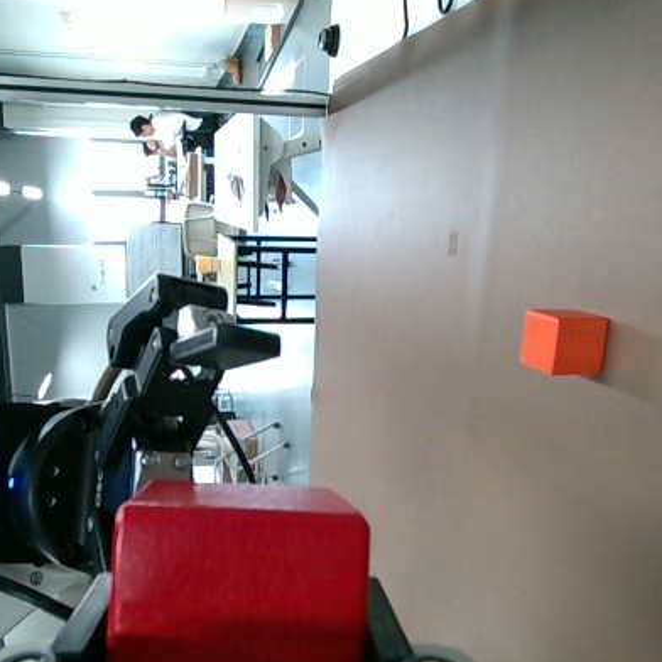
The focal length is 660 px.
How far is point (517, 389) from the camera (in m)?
0.681
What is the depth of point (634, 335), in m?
0.513
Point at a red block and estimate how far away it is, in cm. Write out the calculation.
Position in the image: (237, 613)
Edge pixels: (108, 622), (364, 636)
Size in pixels = √((364 − 108)² + (636 − 622)²) = 256 px
Real size ≈ 4.8 cm
Depth = focal length × real size / size in pixels = 660 × 4.8 / 256 = 12.4 cm
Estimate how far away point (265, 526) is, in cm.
12.5
